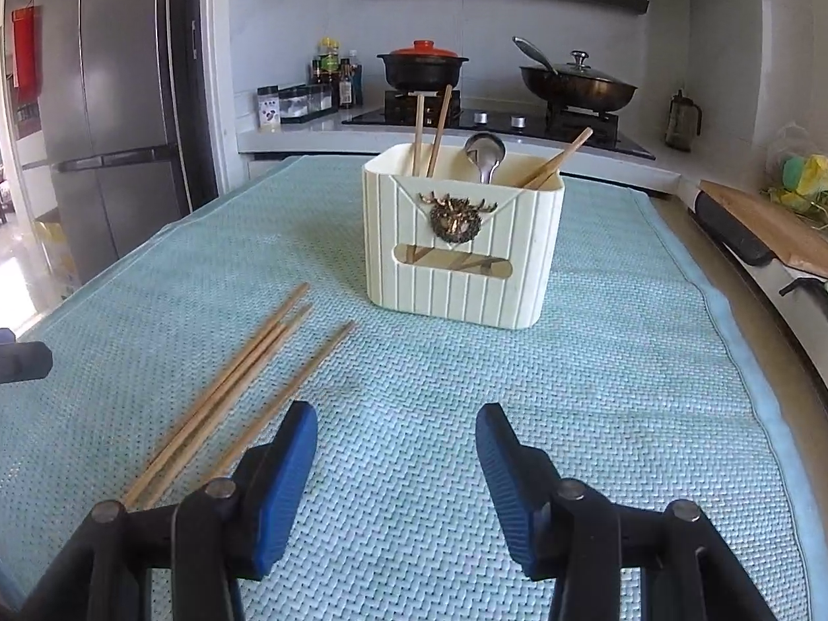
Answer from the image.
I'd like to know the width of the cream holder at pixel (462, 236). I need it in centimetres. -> 15.2 cm
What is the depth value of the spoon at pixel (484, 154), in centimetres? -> 37.2 cm
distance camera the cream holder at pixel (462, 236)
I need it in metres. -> 0.301 m
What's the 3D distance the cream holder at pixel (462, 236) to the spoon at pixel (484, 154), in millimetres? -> 123 mm
